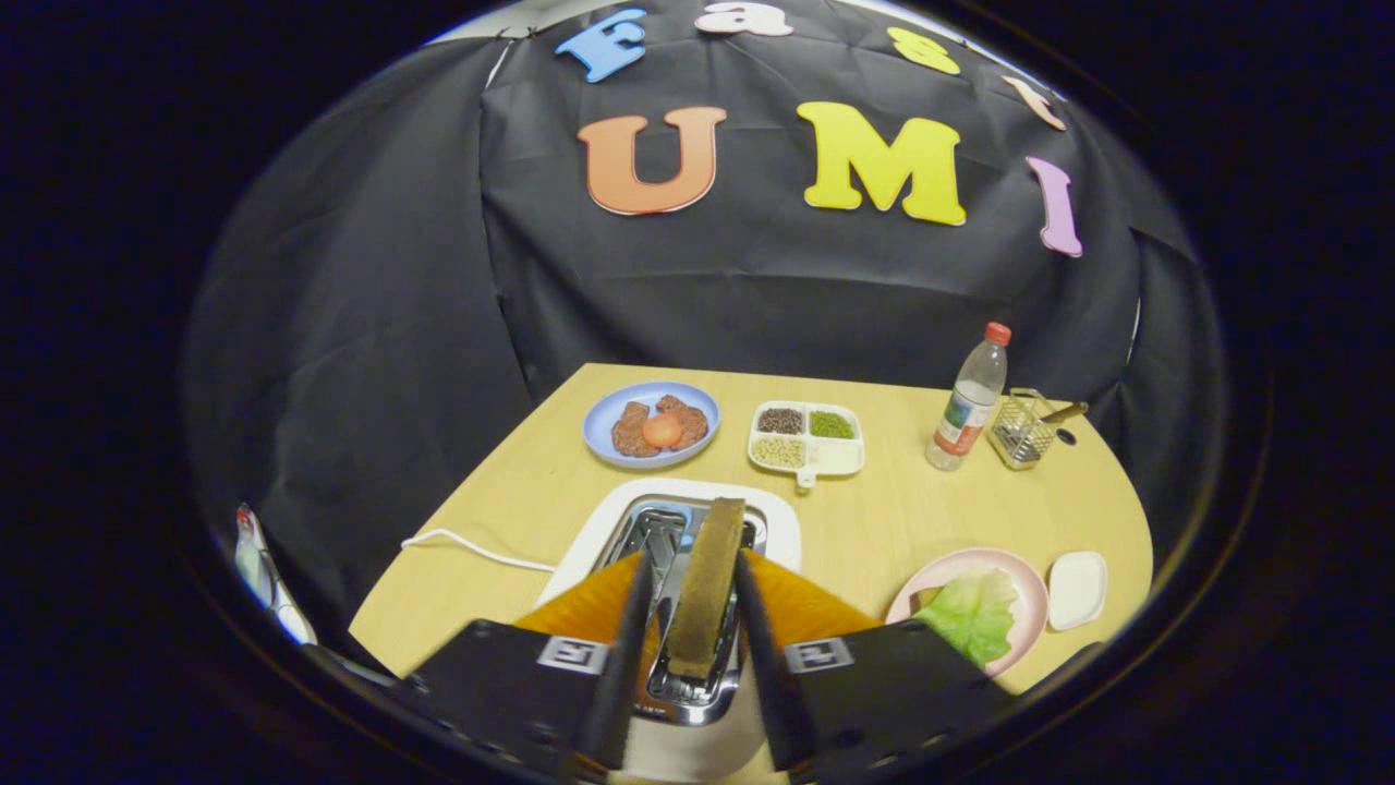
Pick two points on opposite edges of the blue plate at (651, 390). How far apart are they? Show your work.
True size: about 19.8 cm
Edges: (583, 425), (718, 425)
Apparent size = 718 - 583 = 135 px
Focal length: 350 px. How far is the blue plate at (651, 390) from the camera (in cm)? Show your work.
Depth = focal length * true size / apparent size = 350 * 19.8 / 135 = 51.3 cm
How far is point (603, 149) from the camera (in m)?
0.508
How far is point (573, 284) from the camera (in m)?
0.668
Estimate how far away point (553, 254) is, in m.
0.621
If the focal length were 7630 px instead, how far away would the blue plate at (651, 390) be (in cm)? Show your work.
Depth = focal length * true size / apparent size = 7630 * 19.8 / 135 = 1119.1 cm
